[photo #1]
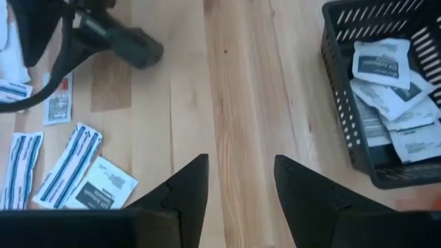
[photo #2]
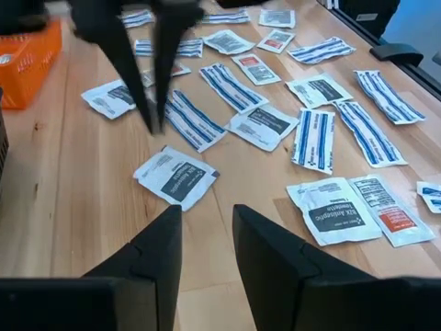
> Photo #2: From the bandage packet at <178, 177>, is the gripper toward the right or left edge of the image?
Right
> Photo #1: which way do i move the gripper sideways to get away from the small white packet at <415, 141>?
Left
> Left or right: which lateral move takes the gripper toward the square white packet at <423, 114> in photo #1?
Right
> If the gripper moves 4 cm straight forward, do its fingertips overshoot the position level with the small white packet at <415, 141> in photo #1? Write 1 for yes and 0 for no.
0
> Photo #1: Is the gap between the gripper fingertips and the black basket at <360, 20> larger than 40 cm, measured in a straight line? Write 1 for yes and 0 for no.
0
